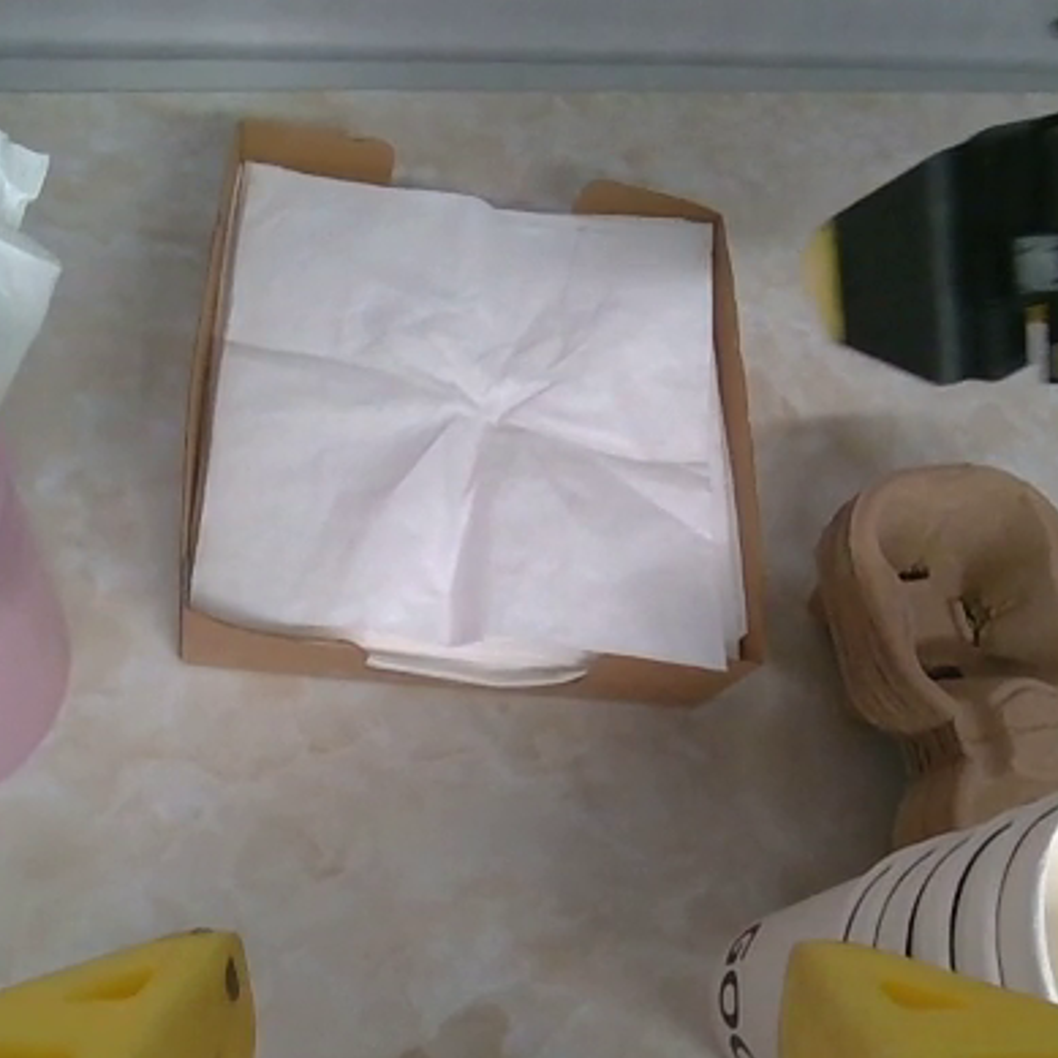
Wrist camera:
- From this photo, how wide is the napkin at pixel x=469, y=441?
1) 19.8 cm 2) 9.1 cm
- 1)
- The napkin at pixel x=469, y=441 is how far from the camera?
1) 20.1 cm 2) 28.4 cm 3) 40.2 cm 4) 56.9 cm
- 3)
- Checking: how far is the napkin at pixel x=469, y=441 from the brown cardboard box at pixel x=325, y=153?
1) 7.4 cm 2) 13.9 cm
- 2)
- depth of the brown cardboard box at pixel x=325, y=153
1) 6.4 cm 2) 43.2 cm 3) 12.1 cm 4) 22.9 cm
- 2)
